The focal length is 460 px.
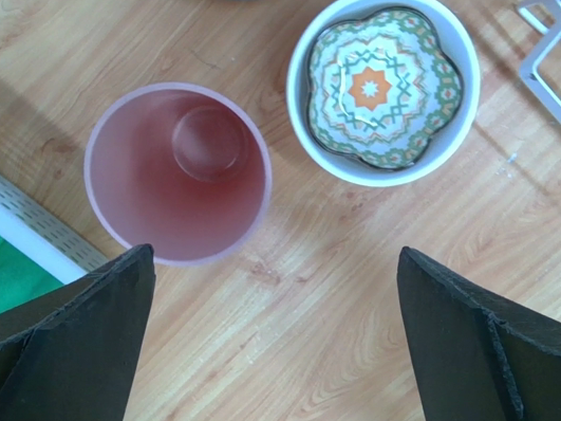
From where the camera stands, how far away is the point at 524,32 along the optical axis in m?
0.32

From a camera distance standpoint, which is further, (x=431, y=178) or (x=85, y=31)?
(x=431, y=178)

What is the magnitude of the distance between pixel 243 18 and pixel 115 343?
0.853ft

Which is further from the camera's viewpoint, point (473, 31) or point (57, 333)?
point (473, 31)

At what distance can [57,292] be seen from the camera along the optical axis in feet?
0.33

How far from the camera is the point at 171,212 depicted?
0.27m

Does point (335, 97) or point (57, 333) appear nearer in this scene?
point (57, 333)

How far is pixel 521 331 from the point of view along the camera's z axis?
8.1 cm

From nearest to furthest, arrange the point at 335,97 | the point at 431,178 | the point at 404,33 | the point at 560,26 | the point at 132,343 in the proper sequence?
the point at 132,343 → the point at 560,26 → the point at 404,33 → the point at 335,97 → the point at 431,178

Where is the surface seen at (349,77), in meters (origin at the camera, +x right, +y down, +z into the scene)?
(0.047, -0.090, 0.308)

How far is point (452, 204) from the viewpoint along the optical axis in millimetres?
352

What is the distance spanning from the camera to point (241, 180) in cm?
30.4

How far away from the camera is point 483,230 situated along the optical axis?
14.12 inches

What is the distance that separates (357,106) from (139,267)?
0.732 ft

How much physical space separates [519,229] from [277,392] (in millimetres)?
240

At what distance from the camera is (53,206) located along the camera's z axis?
34.5 centimetres

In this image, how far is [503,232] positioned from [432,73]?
0.477ft

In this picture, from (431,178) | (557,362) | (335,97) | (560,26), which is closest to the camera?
(557,362)

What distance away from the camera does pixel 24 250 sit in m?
0.24

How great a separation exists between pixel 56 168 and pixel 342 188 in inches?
8.46

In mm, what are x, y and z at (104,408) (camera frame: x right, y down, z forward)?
(-42, 47, 107)

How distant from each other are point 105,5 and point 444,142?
0.805ft

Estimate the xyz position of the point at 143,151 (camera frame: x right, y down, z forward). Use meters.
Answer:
(-0.083, -0.035, 0.273)
